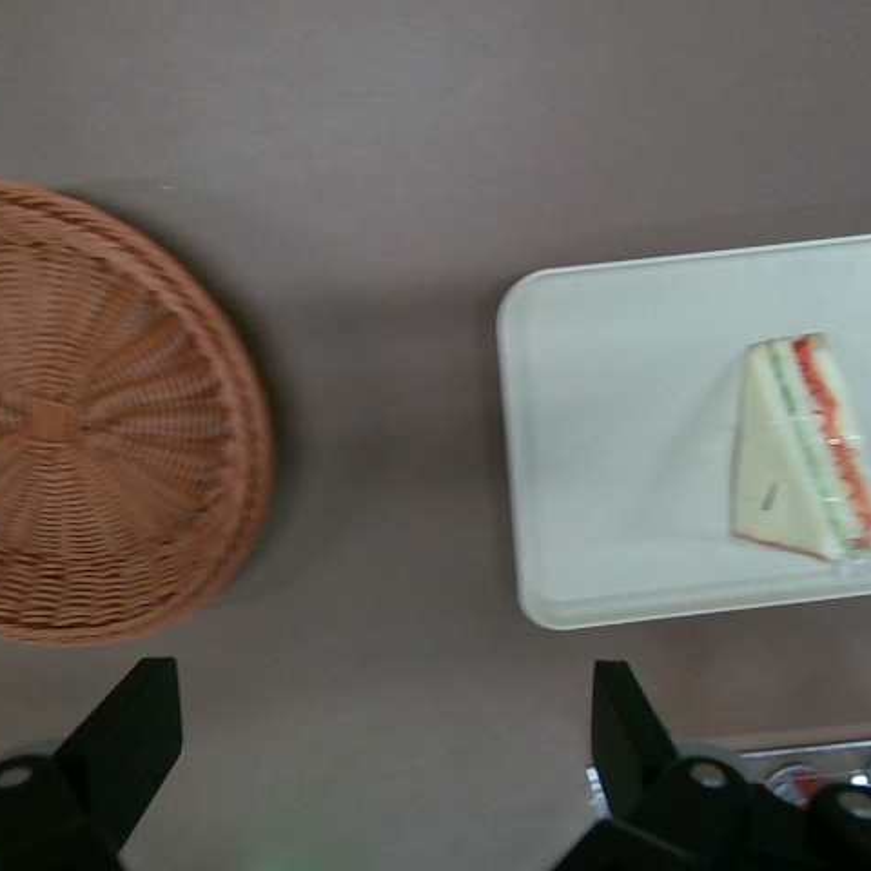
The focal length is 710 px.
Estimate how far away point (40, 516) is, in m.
0.479
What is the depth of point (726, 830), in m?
0.092
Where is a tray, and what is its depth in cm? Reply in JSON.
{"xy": [603, 454], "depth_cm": 48.7}
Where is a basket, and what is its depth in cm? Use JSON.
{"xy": [42, 409], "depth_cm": 45.3}
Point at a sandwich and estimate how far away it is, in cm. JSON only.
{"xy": [808, 447], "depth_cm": 42.5}
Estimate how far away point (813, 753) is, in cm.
58.8
